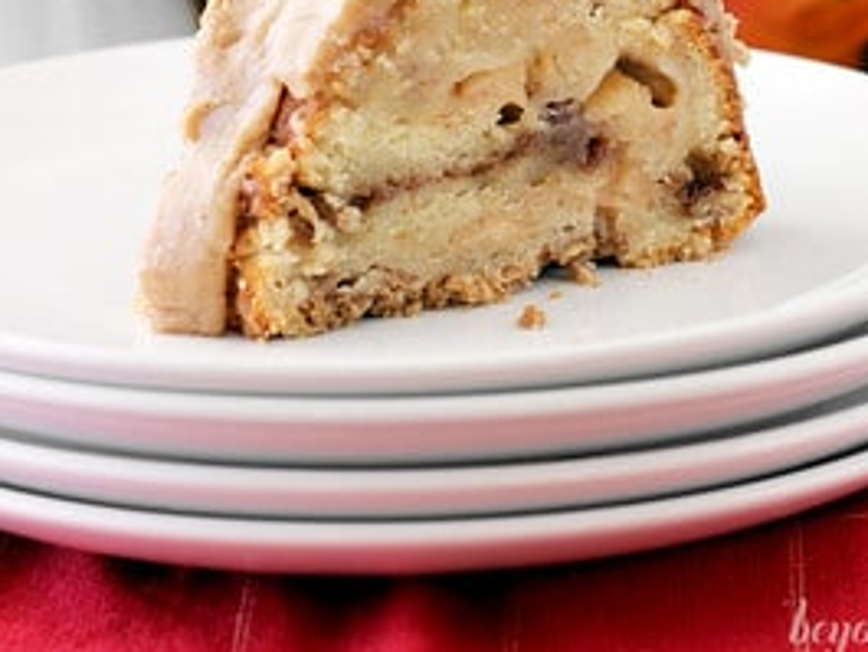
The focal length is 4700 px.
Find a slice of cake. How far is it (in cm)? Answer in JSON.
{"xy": [443, 99], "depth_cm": 78.8}
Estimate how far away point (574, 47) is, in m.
0.80
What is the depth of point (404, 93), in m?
0.78
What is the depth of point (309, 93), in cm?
77.2
